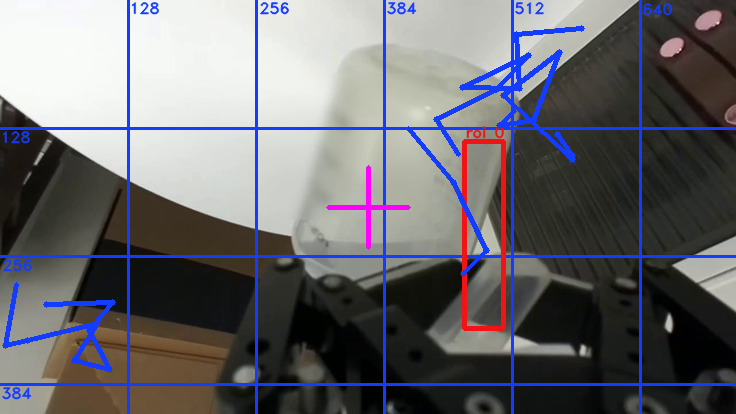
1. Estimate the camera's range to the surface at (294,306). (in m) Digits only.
0.108
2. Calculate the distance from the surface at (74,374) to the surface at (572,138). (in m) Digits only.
0.960
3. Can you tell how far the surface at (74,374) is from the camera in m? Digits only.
0.822
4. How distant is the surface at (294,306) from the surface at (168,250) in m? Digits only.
0.952
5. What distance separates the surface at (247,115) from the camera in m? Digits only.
0.448
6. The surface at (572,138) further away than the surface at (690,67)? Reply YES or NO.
YES
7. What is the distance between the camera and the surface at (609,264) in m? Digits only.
0.285
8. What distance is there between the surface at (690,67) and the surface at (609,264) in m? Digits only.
0.143
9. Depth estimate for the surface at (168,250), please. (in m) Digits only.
0.953
